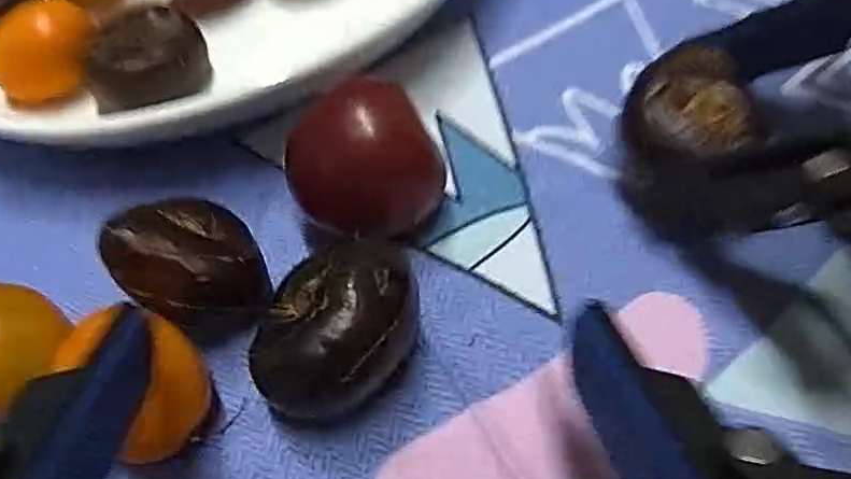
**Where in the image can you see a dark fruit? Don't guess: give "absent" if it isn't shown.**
335,344

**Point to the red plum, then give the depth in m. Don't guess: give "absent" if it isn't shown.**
364,156, 0.152 m

